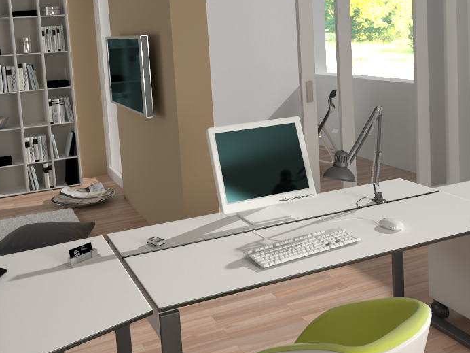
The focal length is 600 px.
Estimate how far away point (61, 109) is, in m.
6.24
